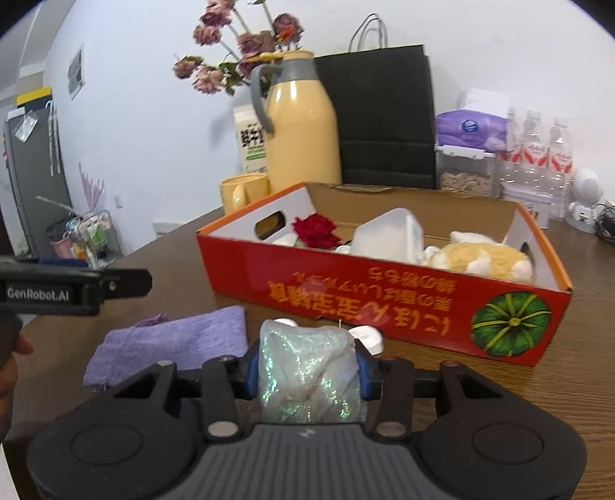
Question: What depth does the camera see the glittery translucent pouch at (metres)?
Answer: 0.103

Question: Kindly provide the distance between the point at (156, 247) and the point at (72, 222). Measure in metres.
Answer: 1.669

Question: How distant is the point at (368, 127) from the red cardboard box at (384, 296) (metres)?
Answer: 0.448

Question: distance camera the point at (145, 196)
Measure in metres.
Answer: 1.190

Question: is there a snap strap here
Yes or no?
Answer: no

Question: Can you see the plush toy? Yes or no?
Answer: yes

